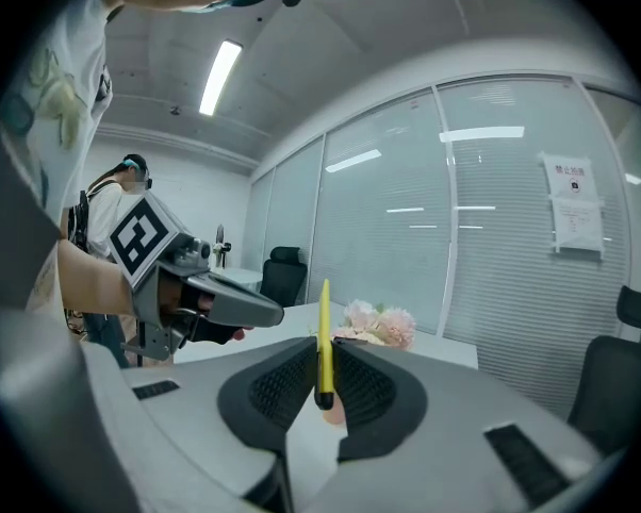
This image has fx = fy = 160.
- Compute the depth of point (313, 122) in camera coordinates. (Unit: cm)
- Roughly 168.7cm.
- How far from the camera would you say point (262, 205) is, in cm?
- Roughly 254.8cm.
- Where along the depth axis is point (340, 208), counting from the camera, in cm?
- Roughly 128.6cm.
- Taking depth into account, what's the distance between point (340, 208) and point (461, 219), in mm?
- Roughly 873mm.
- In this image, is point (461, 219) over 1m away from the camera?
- No.
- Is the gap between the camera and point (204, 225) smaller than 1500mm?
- No.
